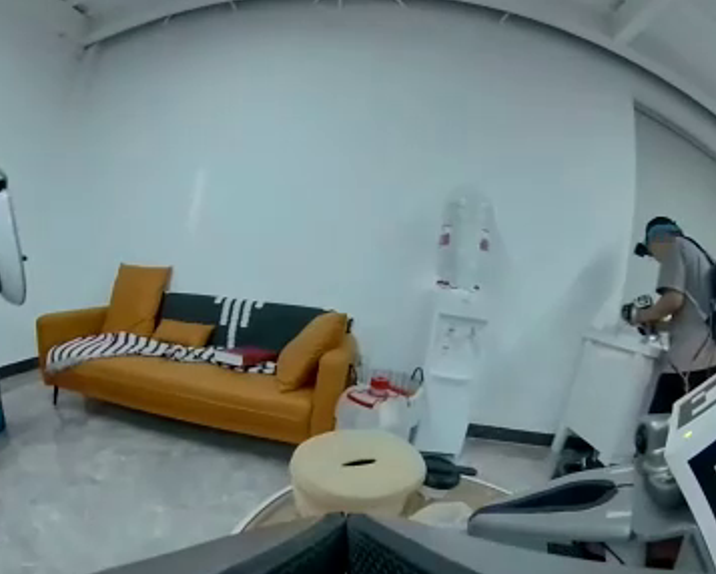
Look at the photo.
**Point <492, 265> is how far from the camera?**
Roughly 1.691 metres from the viewpoint.

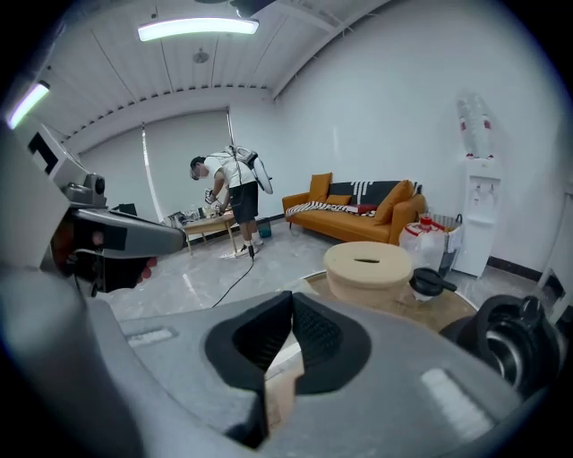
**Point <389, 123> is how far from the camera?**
Roughly 1.017 metres from the viewpoint.

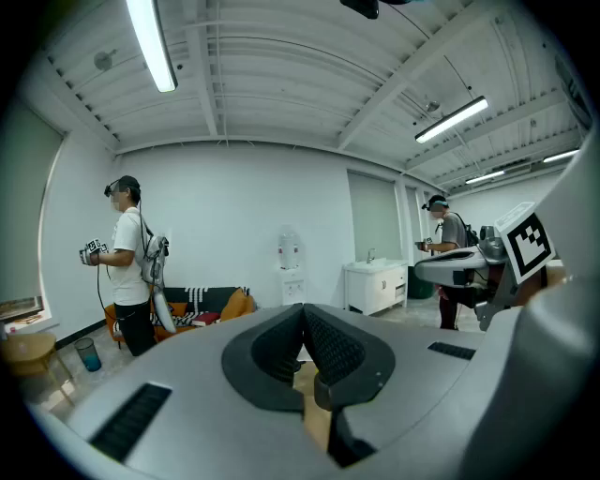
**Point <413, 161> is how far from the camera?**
Roughly 2.421 metres from the viewpoint.

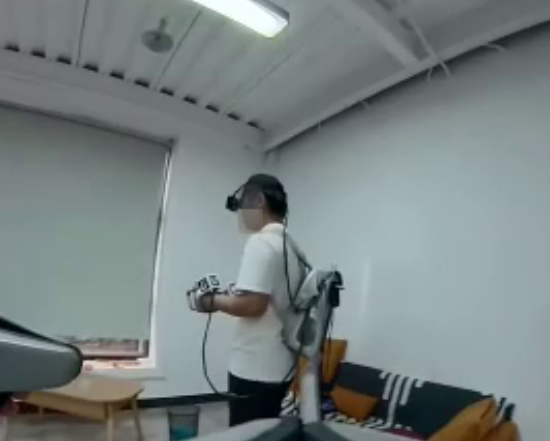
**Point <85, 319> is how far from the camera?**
Roughly 2.439 metres from the viewpoint.

